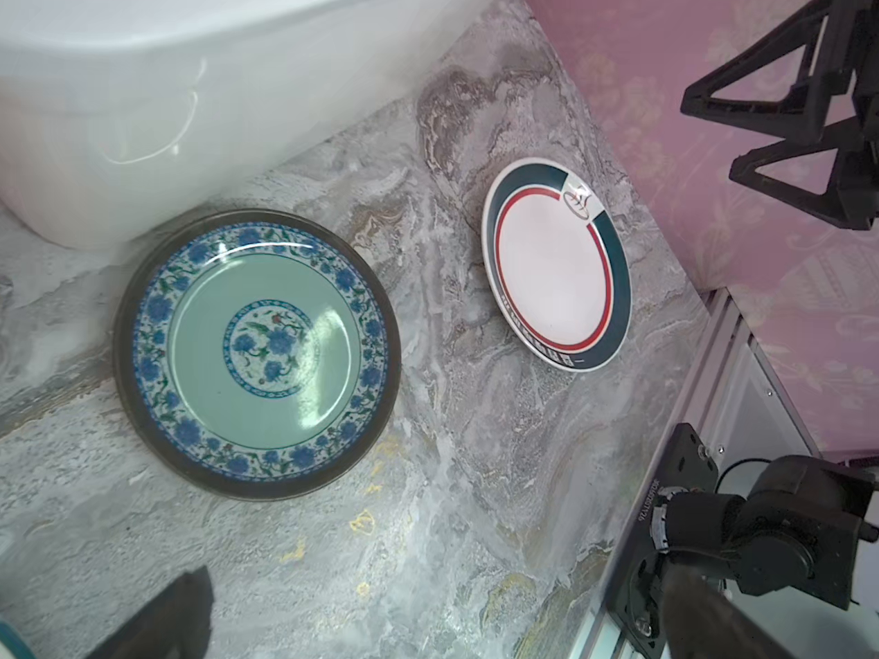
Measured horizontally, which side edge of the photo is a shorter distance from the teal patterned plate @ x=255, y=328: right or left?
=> Left
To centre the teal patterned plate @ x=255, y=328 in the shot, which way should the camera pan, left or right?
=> Left
